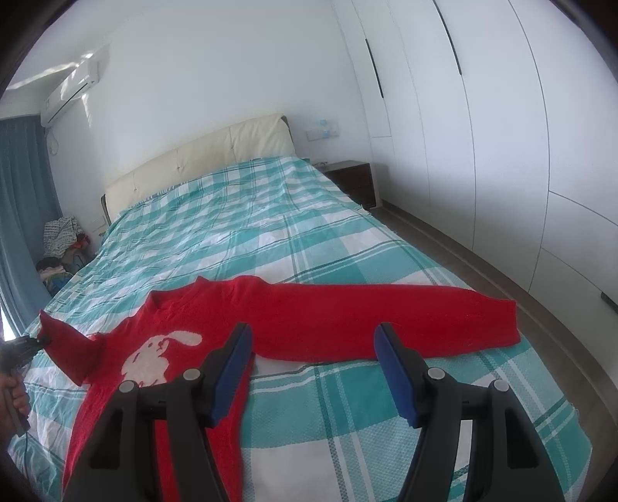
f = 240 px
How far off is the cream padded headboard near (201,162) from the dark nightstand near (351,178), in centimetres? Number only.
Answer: 106.7
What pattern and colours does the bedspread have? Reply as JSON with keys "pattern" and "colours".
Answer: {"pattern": "plaid", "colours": ["teal", "white"]}
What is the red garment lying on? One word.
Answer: Bed
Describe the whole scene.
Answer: A red long-sleeved top with a pale rabbit design is spread out on a bed with a teal and white plaid cover and a cream headboard. White wardrobe doors line the right side, with a dark nightstand by the bed, and a blue-grey curtain and a wall air conditioner are on the left. Black gripper jaws with blue pads reach in from the bottom, and part of a hand holding a dark device shows at the left edge.
